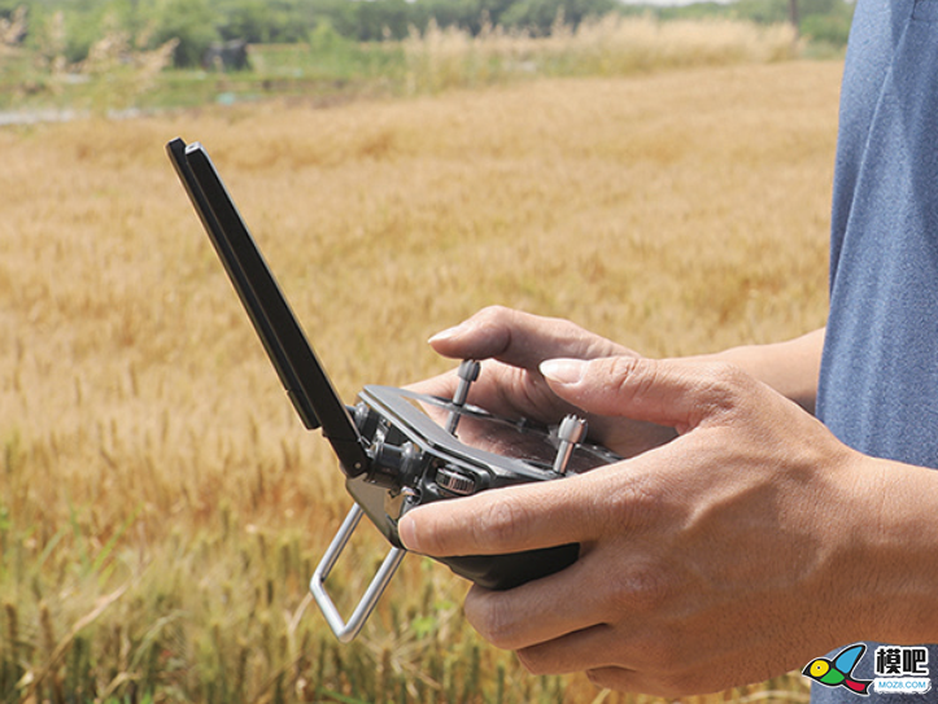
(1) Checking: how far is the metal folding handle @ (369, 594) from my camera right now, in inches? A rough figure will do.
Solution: 21 in from the camera.
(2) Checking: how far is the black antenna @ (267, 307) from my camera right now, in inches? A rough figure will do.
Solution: 19 in from the camera.
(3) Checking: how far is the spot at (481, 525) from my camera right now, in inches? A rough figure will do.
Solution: 19 in from the camera.
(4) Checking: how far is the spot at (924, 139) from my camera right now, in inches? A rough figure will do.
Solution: 22 in from the camera.
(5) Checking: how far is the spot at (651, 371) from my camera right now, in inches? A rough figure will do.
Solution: 20 in from the camera.
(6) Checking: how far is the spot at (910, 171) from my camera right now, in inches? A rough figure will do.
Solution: 22 in from the camera.
